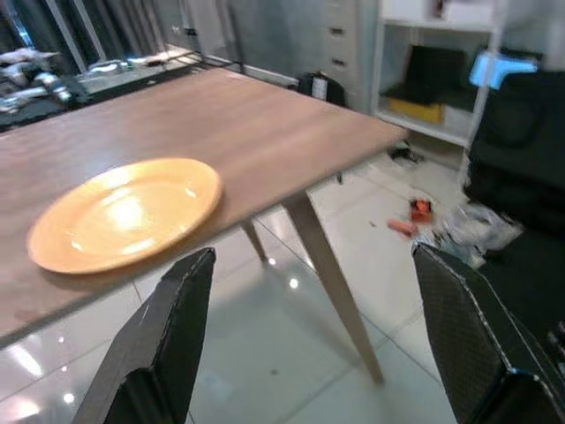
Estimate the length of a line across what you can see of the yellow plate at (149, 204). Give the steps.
Actual size ≈ 20.5 cm
Edge pixels: (28, 251), (219, 178)
Size in the image = √((219 - 28)² + (251 - 178)²) = 204 px
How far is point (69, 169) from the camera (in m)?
0.550
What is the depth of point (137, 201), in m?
0.423
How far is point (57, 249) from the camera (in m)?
0.364
